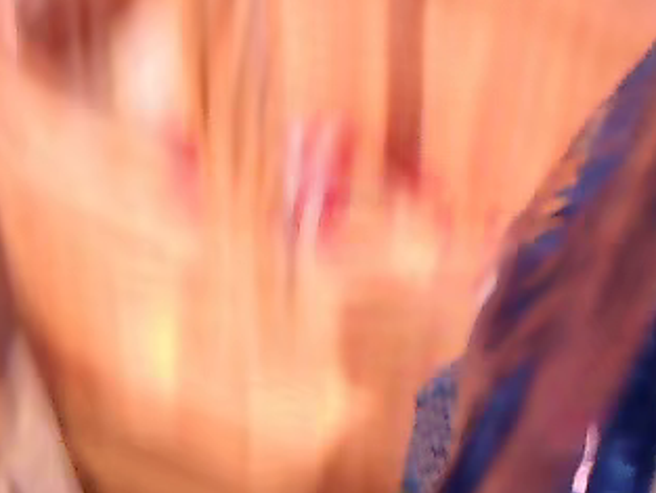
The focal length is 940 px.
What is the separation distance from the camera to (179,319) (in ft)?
0.705

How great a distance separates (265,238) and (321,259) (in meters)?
0.012

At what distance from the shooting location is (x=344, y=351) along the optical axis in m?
0.212

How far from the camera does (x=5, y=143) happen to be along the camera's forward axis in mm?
222

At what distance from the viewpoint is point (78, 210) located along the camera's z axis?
8.28 inches

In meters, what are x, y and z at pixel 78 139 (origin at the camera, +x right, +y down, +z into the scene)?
(-0.051, -0.022, 0.212)

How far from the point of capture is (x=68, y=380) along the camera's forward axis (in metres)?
0.237

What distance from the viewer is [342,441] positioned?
0.225 m

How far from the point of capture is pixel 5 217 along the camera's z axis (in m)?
0.227

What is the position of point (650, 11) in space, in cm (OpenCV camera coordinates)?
(10.1, -7.4, 29.8)

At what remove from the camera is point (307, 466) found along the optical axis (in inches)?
9.02

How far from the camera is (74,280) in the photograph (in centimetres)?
21.9

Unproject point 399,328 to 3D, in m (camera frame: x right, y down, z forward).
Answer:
(0.015, 0.018, 0.207)

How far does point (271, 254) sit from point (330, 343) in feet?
0.080
